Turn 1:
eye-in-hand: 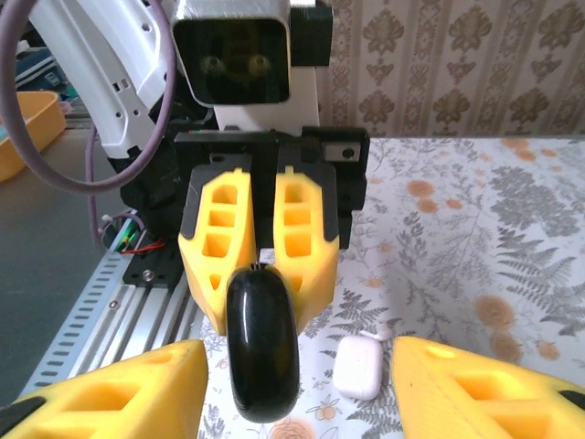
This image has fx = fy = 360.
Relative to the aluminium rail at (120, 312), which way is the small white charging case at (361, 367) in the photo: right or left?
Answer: right
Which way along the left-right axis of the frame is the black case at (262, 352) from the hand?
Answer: left
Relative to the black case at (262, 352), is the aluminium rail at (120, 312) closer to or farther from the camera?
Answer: farther
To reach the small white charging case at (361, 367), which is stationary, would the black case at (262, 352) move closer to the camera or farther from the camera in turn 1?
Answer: farther
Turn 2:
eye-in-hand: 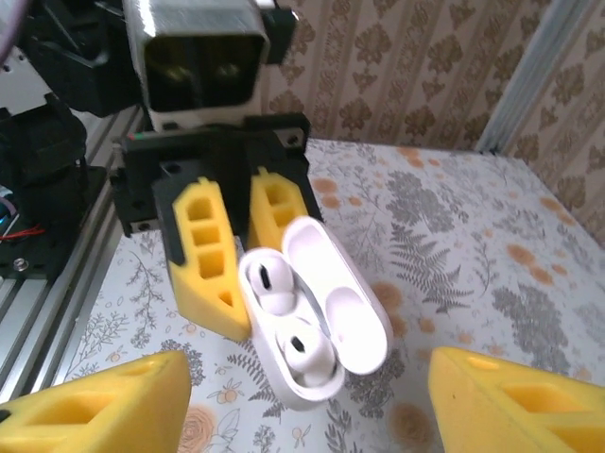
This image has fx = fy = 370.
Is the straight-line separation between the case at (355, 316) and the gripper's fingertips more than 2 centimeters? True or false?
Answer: true
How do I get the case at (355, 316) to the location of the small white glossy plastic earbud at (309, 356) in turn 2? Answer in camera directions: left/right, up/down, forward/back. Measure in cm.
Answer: 1.6 left / 1.0 down / 0.9 back
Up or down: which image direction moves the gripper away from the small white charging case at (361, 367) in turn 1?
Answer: up
